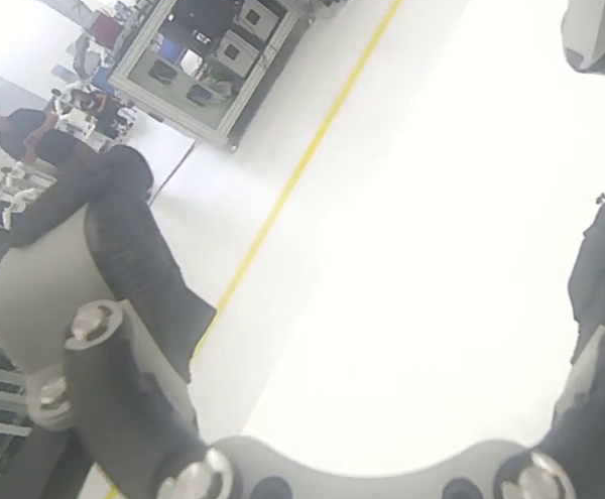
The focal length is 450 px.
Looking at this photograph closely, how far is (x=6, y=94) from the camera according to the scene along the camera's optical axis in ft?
17.909

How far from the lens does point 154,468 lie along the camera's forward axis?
0.073 metres

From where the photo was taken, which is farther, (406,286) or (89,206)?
(406,286)

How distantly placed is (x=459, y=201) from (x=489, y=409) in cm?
20.5

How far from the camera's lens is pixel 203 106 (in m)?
3.253

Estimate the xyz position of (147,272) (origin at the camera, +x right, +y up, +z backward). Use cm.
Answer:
(-2.9, -0.3, -9.5)

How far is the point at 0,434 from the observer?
3825 mm

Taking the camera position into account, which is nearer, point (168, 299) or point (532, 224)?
point (168, 299)

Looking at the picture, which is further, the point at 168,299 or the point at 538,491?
the point at 168,299

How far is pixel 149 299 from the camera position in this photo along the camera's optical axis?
0.304 ft

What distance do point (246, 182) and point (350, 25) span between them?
118.6 centimetres

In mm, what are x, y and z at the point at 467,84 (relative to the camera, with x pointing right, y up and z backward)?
(207, 209, -511)

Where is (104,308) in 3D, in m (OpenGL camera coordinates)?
(-0.032, -0.009, -0.085)

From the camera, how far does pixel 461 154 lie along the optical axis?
47.7 centimetres

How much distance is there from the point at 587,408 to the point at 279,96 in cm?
319.8

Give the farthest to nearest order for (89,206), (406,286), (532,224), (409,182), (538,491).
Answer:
(409,182)
(406,286)
(532,224)
(89,206)
(538,491)

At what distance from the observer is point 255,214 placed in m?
2.610

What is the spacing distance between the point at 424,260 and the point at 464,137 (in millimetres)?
152

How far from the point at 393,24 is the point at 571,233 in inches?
86.51

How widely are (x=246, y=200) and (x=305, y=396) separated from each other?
2.315 meters

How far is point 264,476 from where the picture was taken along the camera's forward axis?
2.71 inches

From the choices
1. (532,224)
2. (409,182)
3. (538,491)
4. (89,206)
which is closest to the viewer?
(538,491)

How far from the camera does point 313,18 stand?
3.138m
